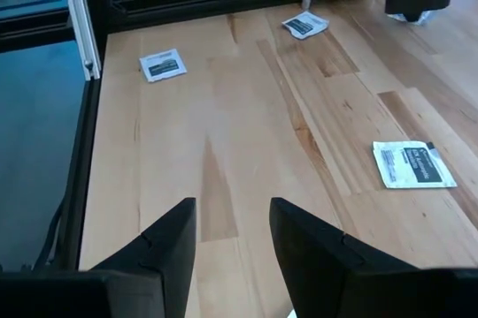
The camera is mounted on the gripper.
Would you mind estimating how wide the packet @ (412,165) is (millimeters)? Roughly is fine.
57 mm
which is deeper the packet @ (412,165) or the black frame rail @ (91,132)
The black frame rail
